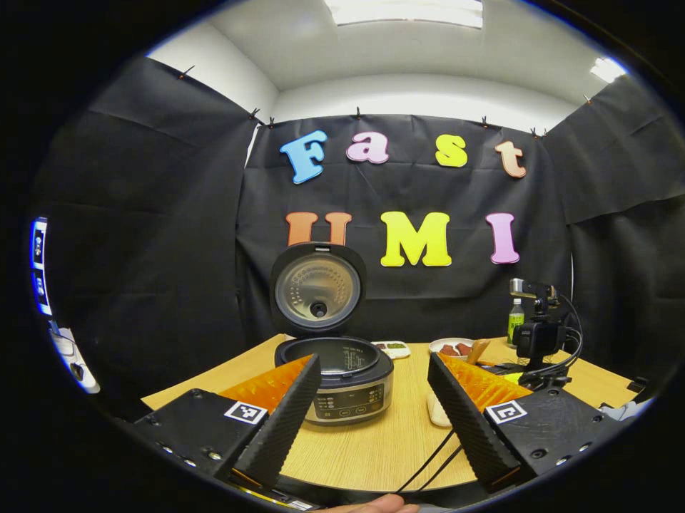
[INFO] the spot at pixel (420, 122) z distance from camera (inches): 41.6
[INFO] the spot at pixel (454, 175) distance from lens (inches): 39.1
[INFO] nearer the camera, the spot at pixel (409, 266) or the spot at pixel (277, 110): spot at pixel (409, 266)
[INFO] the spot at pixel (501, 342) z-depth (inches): 26.3
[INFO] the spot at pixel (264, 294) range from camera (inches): 41.0
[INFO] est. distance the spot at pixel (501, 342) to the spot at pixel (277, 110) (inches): 85.7
